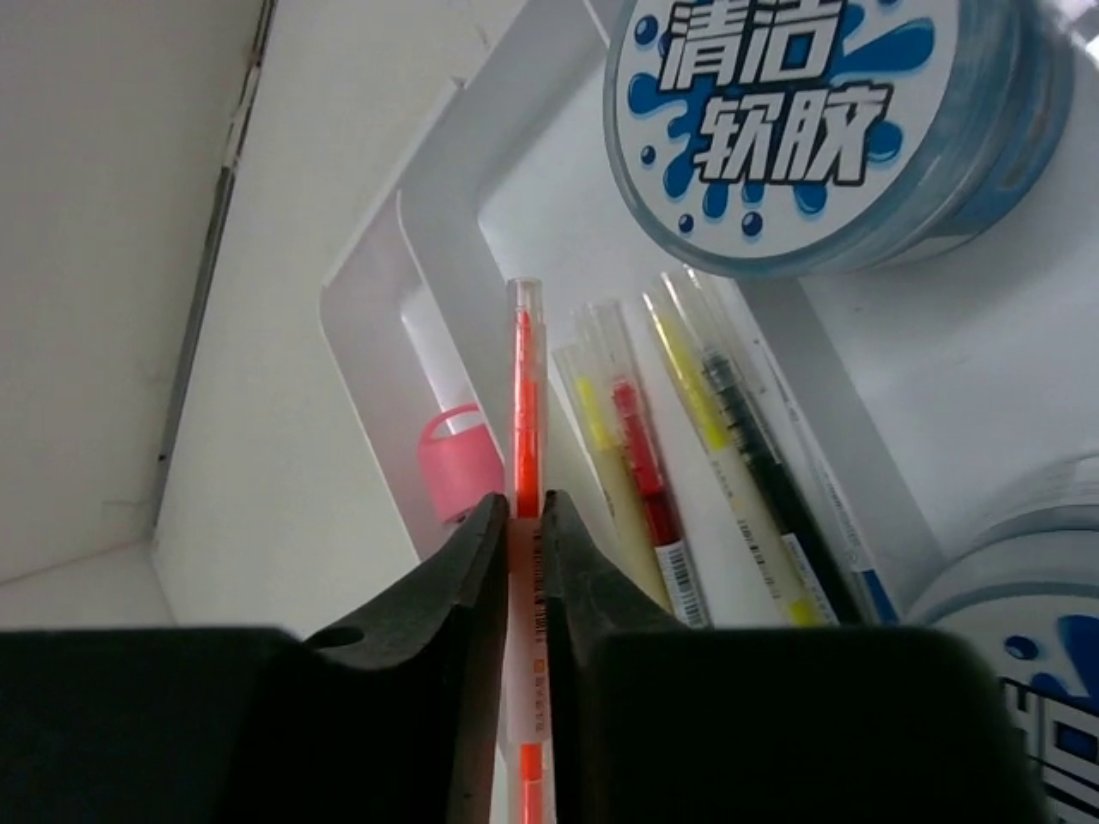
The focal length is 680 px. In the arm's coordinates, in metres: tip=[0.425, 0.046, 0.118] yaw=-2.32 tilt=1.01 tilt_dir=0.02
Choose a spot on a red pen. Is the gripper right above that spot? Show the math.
Red pen: at (601, 321)
Going straight down, the gripper lands at: (729, 441)
Gap right in the image ≈ -0.049 m
Gap up in the image ≈ 0.032 m
Image right, in the arm's axes = (cos(yaw), sin(yaw)) = (cos(-2.32), sin(-2.32)) = (-0.681, -0.732)
Image up, in the arm's axes = (-sin(yaw), cos(yaw)) = (0.732, -0.681)
Move = gap right × image right + gap up × image up = -0.049 × (-0.681, -0.732) + 0.032 × (0.732, -0.681) = (0.057, 0.014) m
New position = tip + move = (0.425, 0.046) + (0.057, 0.014) = (0.482, 0.060) m
Length of the move = √(0.057² + 0.014²) = 0.059 m
Lined up (within 0.02 m)? 0.059 ≥ 0.02, so no
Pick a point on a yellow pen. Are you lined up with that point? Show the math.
Yellow pen: at (608, 455)
Going straight down, the gripper lands at: (729, 441)
Gap right in the image ≈ -0.044 m
Gap up in the image ≈ -0.013 m
Image right, in the arm's axes = (cos(yaw), sin(yaw)) = (cos(-2.32), sin(-2.32)) = (-0.681, -0.732)
Image up, in the arm's axes = (-sin(yaw), cos(yaw)) = (0.732, -0.681)
Move = gap right × image right + gap up × image up = -0.044 × (-0.681, -0.732) + (-0.013) × (0.732, -0.681) = (0.020, 0.041) m
New position = tip + move = (0.425, 0.046) + (0.020, 0.041) = (0.445, 0.087) m
Length of the move = √(0.020² + 0.041²) = 0.046 m
Lined up (within 0.02 m)? 0.046 ≥ 0.02, so no
